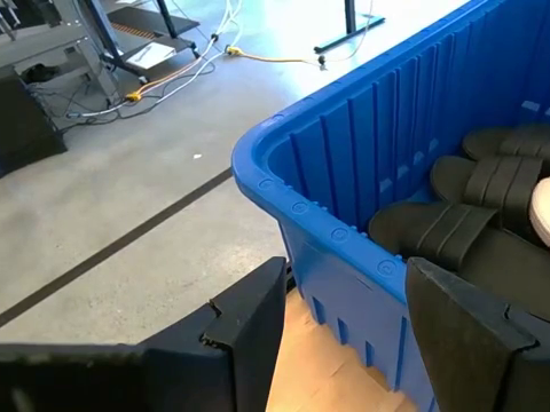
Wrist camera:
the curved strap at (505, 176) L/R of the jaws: right
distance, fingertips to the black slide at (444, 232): 0.269m
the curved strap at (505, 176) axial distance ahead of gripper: 0.297m
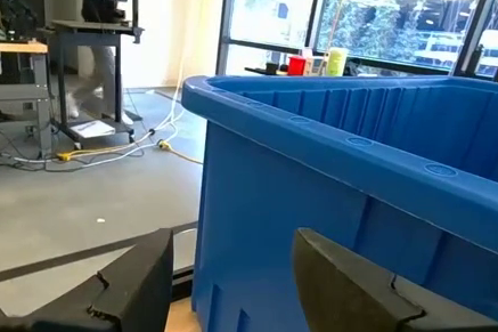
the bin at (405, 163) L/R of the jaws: right
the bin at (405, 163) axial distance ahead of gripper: 0.022m
